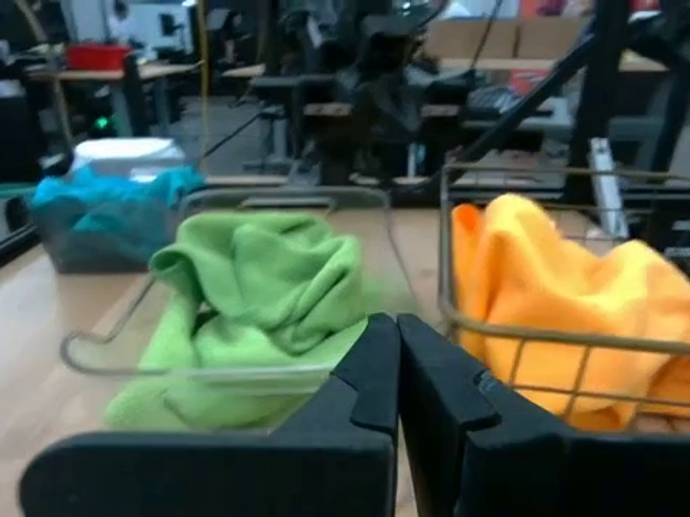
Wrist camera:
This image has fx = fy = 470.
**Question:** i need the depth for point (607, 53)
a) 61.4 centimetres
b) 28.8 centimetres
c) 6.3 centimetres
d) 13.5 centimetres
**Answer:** a)

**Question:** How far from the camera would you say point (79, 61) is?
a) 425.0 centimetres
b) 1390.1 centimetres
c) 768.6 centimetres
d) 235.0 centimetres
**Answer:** a)

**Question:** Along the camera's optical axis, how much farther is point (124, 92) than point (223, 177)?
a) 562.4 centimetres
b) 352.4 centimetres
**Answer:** b)

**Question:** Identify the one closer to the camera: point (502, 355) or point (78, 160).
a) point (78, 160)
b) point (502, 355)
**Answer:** b)

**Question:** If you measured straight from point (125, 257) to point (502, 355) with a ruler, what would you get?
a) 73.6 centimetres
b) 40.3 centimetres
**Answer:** b)

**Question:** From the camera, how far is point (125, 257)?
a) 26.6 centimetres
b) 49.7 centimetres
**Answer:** b)

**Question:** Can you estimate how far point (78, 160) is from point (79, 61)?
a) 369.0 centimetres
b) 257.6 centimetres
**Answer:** b)

